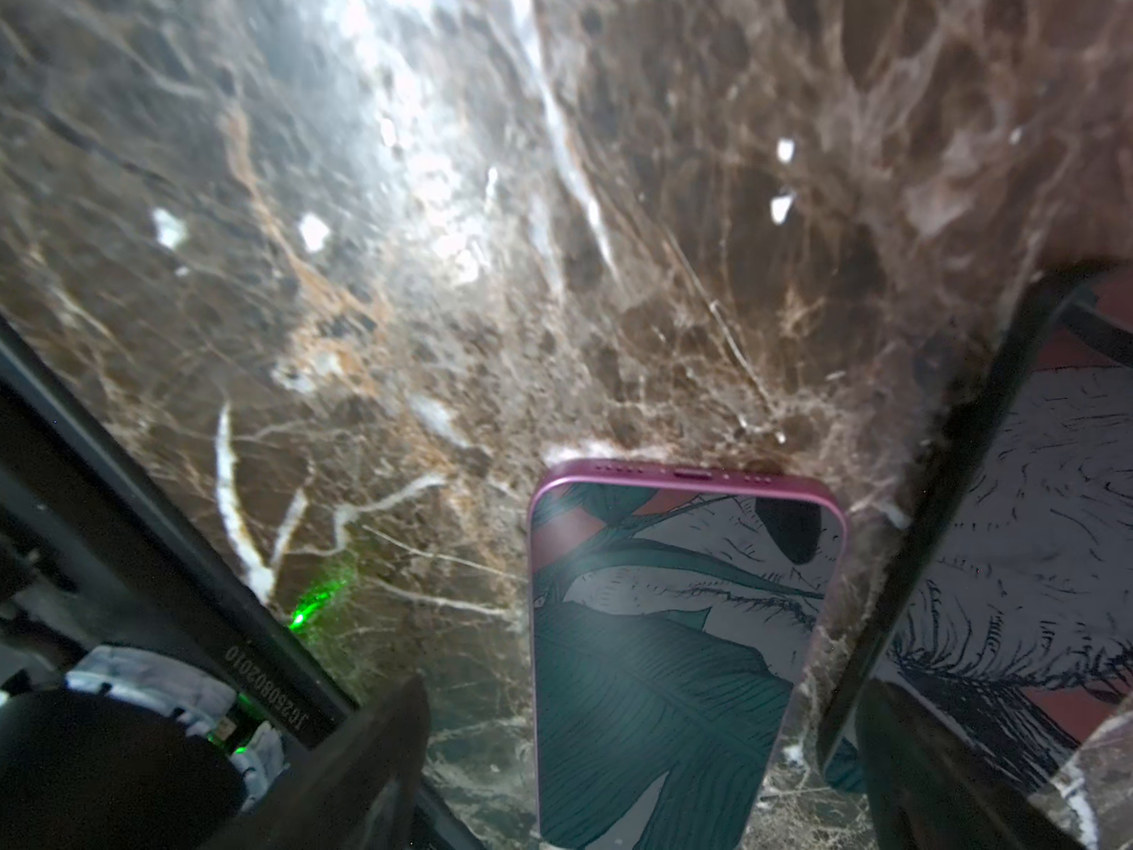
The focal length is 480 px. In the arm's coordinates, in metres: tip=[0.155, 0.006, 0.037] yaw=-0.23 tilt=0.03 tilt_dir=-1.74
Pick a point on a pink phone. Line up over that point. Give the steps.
Pink phone: at (681, 562)
Spot straight below the gripper: (638, 600)
Error right in the image ≈ 0.010 m
Error up in the image ≈ 0.011 m
Image right, in the arm's axes = (cos(yaw), sin(yaw)) = (cos(-0.23), sin(-0.23)) = (0.974, -0.228)
Image up, in the arm's axes = (-sin(yaw), cos(yaw)) = (0.228, 0.974)
Move = error right × image right + error up × image up = 0.010 × (0.974, -0.228) + 0.011 × (0.228, 0.974) = (0.012, 0.008) m
New position = tip + move = (0.155, 0.006) + (0.012, 0.008) = (0.167, 0.014) m
Length of the move = √(0.012² + 0.008²) = 0.014 m
Lined up already (within 0.02 m)? 0.014 < 0.02, so yes
